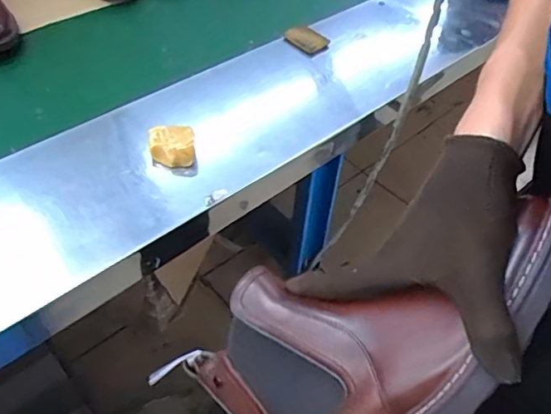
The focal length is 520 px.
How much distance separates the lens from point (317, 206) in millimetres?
1218

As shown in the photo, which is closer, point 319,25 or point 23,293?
point 23,293

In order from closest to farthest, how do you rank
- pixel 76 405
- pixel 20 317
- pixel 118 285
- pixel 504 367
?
pixel 504 367 → pixel 20 317 → pixel 118 285 → pixel 76 405

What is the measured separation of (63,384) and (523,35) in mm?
1159

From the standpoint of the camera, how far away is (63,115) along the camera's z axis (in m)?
0.78

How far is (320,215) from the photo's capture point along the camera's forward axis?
1249mm

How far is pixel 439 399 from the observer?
29.3cm

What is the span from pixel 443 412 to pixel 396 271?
0.274 ft

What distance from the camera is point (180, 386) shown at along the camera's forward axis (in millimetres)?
1205

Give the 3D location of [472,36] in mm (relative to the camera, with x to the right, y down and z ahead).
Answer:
(357, -307, 931)

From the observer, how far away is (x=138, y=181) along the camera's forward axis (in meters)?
0.64

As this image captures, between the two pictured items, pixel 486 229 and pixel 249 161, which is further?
pixel 249 161

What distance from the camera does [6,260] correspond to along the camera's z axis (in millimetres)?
556

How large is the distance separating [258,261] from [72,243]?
902 millimetres

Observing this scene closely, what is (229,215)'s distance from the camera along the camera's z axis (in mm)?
658

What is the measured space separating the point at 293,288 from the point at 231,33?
33.27 inches

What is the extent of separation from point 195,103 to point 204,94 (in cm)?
2.2

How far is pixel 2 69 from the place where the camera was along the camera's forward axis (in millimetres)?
825

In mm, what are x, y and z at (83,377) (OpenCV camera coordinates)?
(-438, 389, 1179)

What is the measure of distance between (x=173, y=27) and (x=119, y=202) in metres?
0.55

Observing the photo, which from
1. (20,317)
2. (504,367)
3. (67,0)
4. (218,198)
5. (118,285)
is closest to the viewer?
(504,367)

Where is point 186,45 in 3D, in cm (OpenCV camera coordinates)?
(-18.2, -33.0, 105.5)

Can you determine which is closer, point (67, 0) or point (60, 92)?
point (60, 92)
